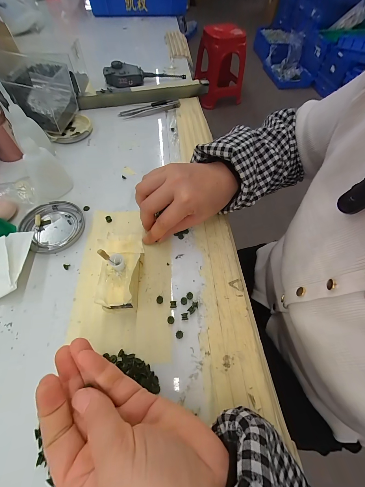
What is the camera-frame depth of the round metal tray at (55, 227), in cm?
27.4
